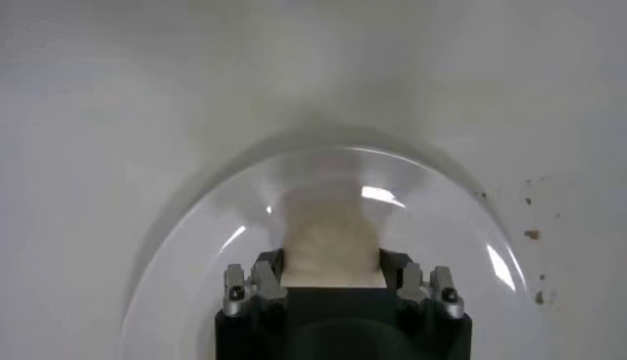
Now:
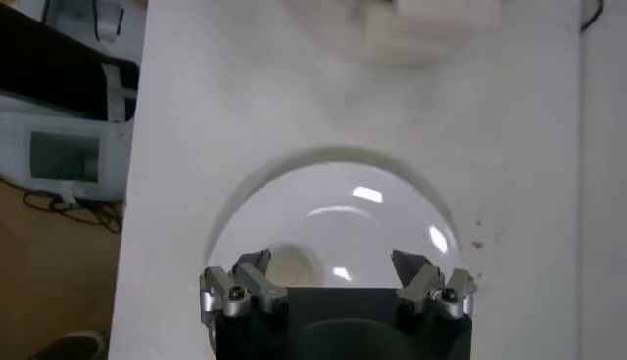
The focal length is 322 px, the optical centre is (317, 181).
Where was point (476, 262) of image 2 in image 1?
[534, 259]
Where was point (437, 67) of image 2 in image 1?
out of view
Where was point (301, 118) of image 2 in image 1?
[241, 90]
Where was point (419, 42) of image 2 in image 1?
out of view
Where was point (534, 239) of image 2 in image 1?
[610, 210]
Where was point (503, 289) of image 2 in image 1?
[578, 290]
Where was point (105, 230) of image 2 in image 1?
hidden
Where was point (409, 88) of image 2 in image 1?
[397, 19]
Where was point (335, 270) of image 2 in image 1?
hidden
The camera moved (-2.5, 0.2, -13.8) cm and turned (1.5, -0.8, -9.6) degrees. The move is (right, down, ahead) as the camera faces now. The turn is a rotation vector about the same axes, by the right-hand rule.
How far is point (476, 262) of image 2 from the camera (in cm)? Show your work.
Same point in image 1: (534, 259)
Lens distortion: small
Corrected for the turn = (534, 259) rotated by (-1.5, 0.8, 9.6) degrees = (525, 305)
Parallax in x = 525 − 476 = 49 px
Pixels from centre = 525 − 317 = 208 px
Depth = (focal length × move right − pixels from centre × move ahead) ÷ parallax = (322 × (-2.5) − 208 × (-13.8)) ÷ 49 = (-805 − (-2870.4)) ÷ 49 = 2065.4 ÷ 49 = 42.2 cm
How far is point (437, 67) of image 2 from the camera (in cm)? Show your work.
Same point in image 1: out of view, so can't triangulate
Depth ≈ 42.3 cm
